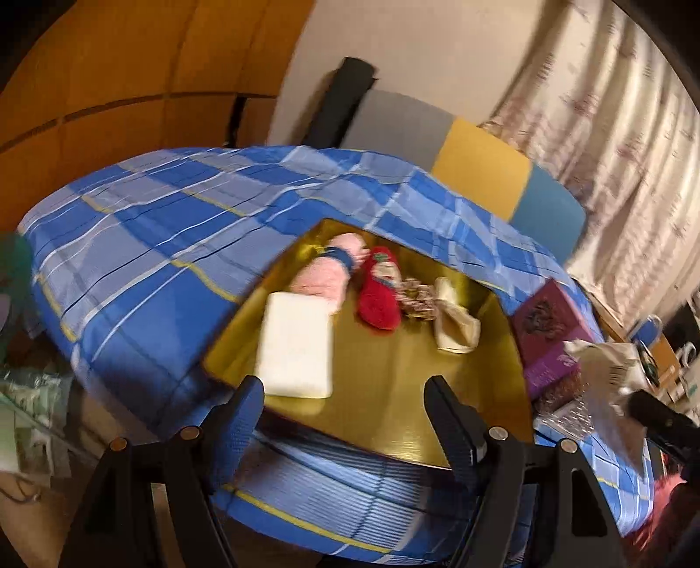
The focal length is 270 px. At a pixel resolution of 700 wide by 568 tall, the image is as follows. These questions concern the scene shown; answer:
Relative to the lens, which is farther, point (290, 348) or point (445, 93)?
point (445, 93)

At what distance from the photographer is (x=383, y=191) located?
63.4 cm

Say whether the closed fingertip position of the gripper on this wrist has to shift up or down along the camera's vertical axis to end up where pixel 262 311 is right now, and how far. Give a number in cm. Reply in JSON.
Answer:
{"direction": "up", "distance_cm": 2.9}

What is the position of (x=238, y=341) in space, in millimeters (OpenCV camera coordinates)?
(-85, 29, 203)

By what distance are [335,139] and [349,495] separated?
1.22 meters

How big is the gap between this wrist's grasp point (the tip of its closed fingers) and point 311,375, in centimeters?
7.8

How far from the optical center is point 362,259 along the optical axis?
32.1cm

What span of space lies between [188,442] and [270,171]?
633mm

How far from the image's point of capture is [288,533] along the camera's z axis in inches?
5.59

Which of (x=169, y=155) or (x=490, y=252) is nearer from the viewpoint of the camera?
(x=169, y=155)

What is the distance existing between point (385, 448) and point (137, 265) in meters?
0.32

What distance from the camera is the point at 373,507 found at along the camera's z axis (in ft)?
0.52

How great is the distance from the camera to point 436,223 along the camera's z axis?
643 mm

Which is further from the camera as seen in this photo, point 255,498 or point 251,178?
point 251,178

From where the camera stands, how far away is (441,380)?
0.349ft

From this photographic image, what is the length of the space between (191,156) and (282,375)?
0.65 metres

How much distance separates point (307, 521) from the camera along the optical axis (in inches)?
5.81

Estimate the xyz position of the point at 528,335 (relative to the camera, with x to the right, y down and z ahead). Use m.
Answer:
(0.218, 0.036, 0.262)

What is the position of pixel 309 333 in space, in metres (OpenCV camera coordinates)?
(-0.030, 0.024, 0.231)

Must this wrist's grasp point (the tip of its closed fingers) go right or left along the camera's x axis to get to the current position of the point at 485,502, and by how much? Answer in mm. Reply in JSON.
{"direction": "right", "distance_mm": 35}

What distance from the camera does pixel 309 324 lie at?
237 millimetres

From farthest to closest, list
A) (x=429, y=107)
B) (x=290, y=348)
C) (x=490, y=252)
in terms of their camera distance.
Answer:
(x=429, y=107) → (x=490, y=252) → (x=290, y=348)

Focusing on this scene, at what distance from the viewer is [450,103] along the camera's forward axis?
2.988 feet

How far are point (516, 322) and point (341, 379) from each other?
23.8 cm

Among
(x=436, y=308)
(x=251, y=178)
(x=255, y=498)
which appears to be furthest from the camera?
(x=251, y=178)

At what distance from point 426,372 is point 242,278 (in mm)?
227

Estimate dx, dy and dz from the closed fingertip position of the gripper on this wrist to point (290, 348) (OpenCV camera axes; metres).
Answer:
(-0.043, 0.000, 0.085)
